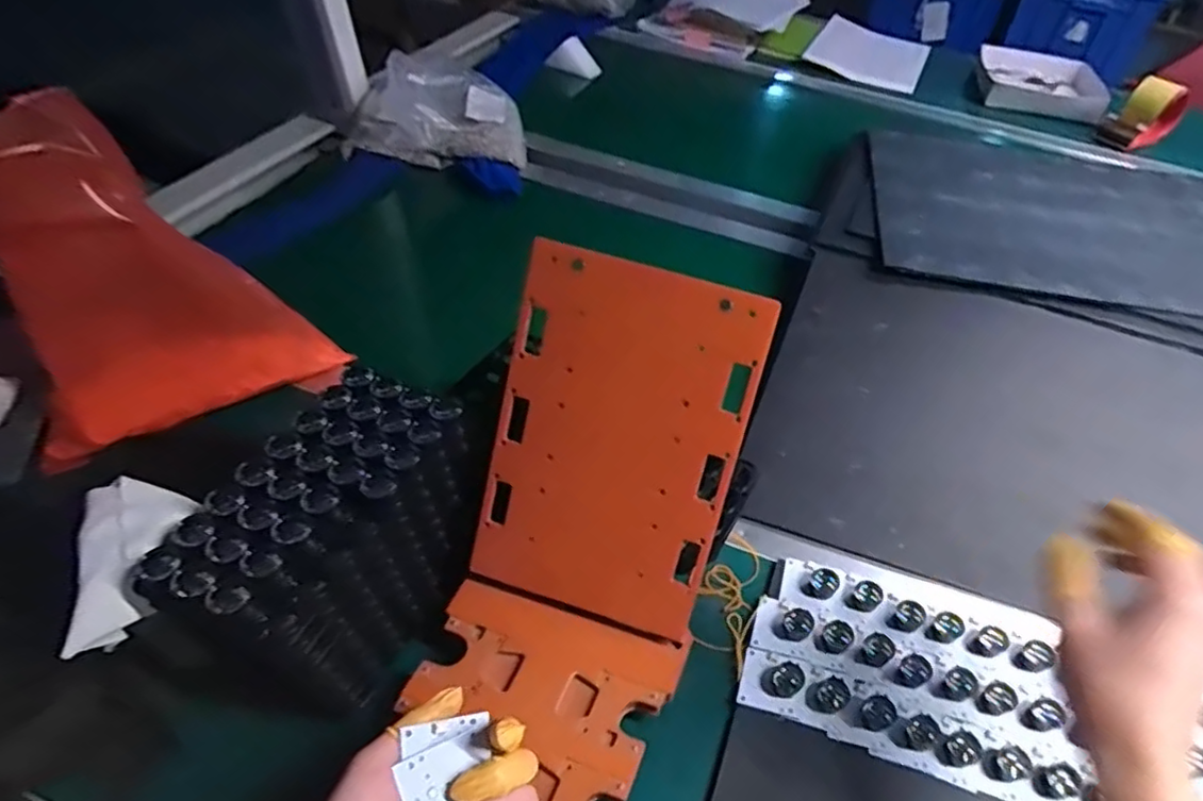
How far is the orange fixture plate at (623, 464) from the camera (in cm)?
43.9
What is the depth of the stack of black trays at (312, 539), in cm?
45.5
